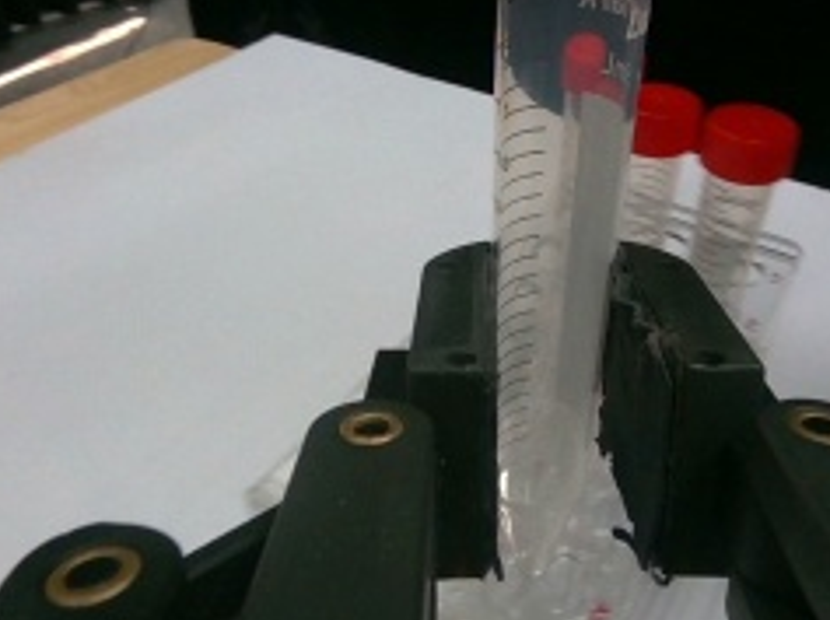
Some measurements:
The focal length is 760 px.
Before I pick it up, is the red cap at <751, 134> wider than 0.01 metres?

Yes.

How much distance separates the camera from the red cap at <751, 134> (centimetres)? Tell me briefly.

In camera coordinates, the red cap at <751, 134> has a depth of 17.3 centimetres.

